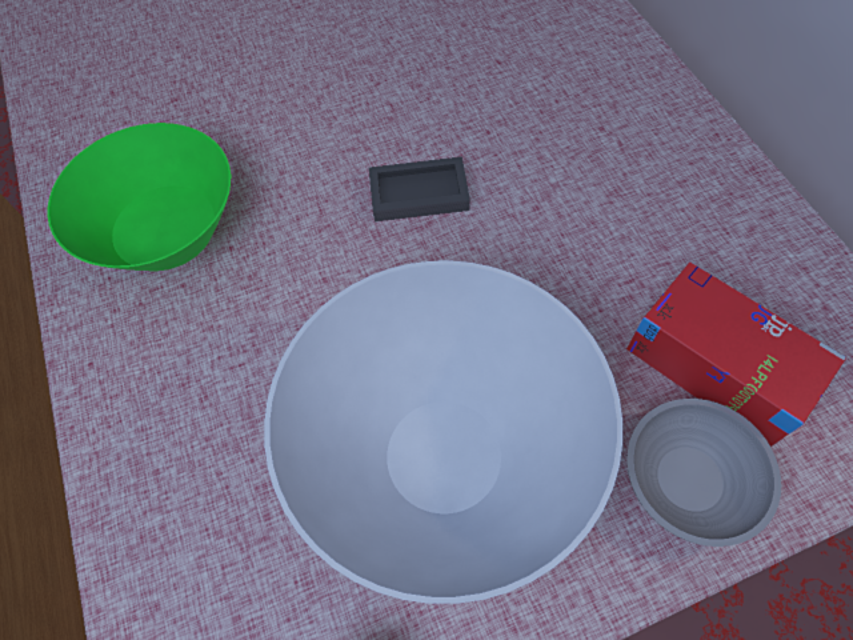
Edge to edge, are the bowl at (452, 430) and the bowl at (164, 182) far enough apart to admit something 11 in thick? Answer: nope
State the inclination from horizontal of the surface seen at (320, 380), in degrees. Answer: 58 degrees
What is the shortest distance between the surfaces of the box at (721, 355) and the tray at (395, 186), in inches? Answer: 7 in
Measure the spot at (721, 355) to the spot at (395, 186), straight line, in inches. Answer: 12 in
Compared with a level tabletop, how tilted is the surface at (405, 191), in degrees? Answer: 0 degrees
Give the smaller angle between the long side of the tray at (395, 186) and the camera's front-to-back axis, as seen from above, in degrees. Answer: 87 degrees
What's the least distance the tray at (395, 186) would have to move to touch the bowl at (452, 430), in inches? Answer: 5 in
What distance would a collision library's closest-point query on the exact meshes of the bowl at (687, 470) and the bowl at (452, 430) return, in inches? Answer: 2 in
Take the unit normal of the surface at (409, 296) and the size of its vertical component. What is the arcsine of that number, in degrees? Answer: 28 degrees
